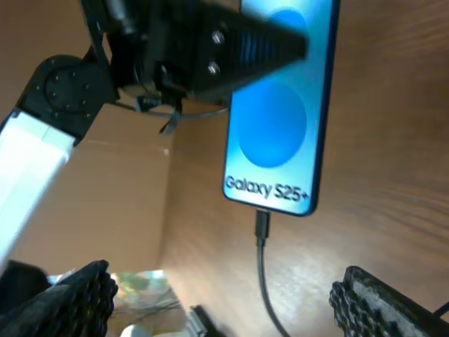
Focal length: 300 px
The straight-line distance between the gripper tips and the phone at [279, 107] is 5.2 in.
